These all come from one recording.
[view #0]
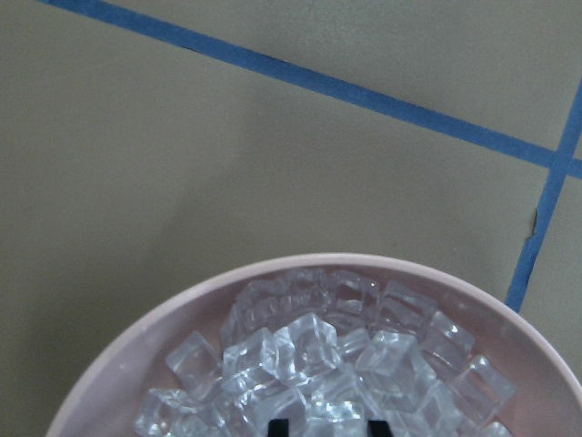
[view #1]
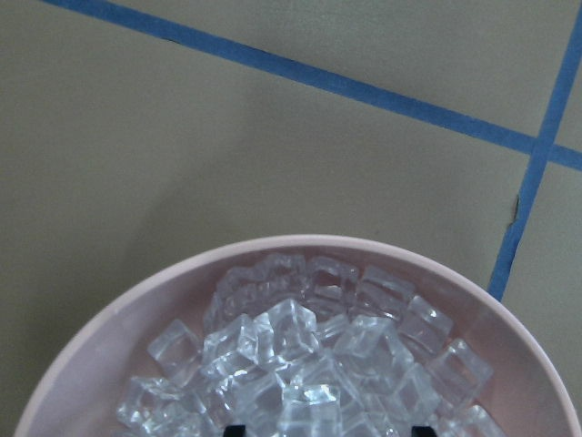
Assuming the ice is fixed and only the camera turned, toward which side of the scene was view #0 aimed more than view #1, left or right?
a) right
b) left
a
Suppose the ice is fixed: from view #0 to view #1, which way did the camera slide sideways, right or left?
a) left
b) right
a
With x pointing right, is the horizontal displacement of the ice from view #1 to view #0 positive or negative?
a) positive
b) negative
b
